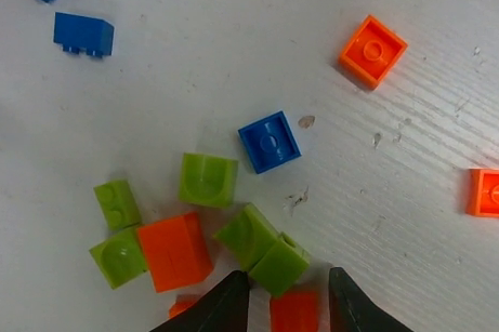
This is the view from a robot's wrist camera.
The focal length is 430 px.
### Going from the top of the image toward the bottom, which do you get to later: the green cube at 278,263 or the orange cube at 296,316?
the orange cube

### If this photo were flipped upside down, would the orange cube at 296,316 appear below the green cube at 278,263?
no

